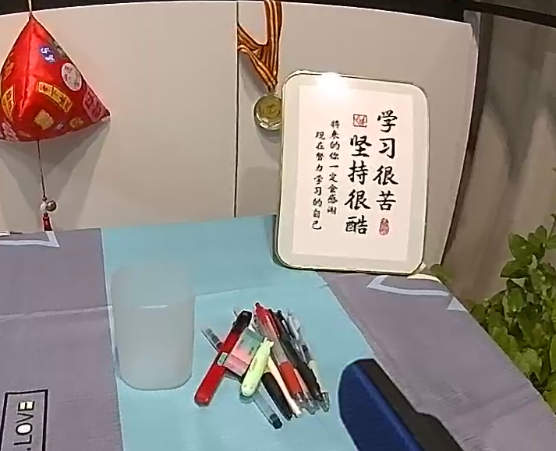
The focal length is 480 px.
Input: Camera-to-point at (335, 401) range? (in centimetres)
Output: 40.9 centimetres
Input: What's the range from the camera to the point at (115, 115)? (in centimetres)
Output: 78.0 centimetres
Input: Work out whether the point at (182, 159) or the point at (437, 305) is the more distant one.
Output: The point at (182, 159)
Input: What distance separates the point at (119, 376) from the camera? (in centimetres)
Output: 40.3 centimetres
